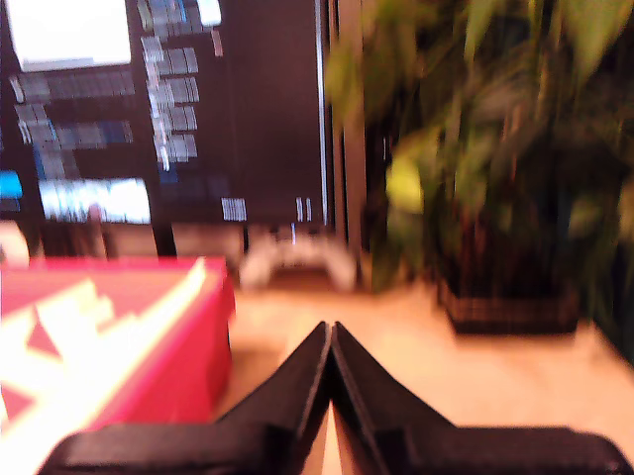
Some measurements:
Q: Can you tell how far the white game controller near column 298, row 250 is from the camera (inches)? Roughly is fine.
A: 24 inches
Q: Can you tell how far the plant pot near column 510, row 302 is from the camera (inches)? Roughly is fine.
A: 17 inches
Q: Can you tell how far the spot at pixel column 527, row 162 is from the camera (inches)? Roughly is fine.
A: 15 inches
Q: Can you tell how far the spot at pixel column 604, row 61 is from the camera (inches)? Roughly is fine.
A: 14 inches
